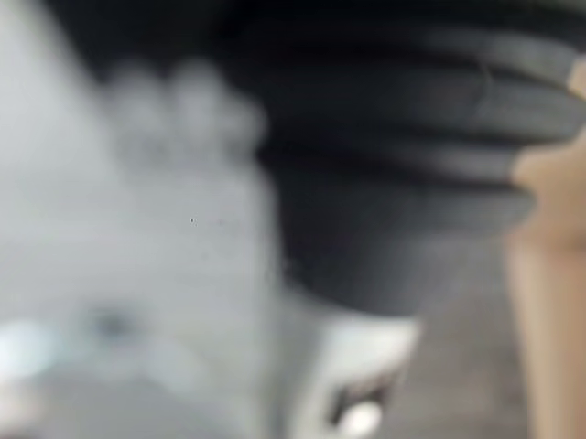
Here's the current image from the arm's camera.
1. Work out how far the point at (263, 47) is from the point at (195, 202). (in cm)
8.5
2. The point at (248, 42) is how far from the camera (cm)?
8.2
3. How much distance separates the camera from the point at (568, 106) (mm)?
93
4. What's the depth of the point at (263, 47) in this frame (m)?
0.083
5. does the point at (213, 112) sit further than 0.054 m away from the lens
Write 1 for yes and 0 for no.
1
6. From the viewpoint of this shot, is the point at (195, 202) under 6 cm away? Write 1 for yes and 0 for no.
0
